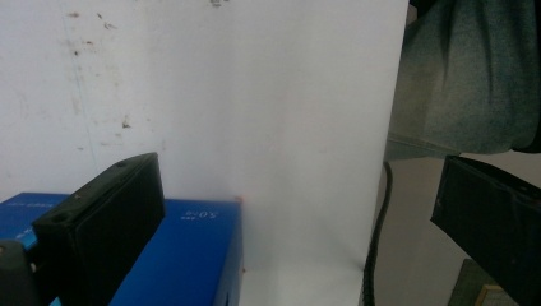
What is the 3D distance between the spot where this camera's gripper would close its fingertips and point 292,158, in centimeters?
16.7

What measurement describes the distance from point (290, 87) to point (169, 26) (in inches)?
4.72

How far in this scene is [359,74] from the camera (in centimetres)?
25.2

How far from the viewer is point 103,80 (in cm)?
26.0

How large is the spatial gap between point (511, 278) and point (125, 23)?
0.29 metres

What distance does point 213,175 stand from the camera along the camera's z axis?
288mm

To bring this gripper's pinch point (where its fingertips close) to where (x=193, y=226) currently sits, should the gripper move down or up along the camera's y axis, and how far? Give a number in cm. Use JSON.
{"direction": "down", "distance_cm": 5.9}

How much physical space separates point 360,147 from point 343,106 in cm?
4.5

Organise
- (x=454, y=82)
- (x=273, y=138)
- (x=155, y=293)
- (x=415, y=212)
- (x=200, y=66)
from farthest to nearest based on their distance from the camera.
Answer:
(x=415, y=212), (x=454, y=82), (x=273, y=138), (x=200, y=66), (x=155, y=293)

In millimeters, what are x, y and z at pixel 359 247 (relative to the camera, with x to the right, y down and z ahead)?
(100, 107, 313)

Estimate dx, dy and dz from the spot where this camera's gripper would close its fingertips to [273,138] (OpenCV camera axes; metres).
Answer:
(-0.007, -0.022, 0.160)

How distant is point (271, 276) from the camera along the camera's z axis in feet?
1.08

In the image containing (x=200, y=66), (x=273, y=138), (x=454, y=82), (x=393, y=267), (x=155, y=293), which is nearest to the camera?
(x=155, y=293)

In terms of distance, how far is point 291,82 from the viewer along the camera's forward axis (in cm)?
25.5

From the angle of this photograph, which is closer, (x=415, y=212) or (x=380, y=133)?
(x=380, y=133)

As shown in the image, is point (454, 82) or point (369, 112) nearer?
point (369, 112)

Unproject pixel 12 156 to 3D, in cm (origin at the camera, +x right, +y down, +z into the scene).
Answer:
(-27.1, 0.3, 28.8)

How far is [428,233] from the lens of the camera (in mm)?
1080

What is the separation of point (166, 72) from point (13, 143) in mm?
183

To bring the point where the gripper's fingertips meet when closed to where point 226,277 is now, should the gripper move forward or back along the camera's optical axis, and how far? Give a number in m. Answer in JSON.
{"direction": "forward", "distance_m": 0.108}

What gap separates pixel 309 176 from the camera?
28.6 centimetres

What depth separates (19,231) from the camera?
0.24m

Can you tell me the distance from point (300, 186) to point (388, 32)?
0.17m

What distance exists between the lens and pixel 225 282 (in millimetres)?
214

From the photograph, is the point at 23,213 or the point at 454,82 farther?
the point at 454,82

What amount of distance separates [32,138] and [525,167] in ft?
4.36

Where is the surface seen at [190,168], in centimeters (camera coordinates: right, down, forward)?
(-8.3, 1.6, 28.7)
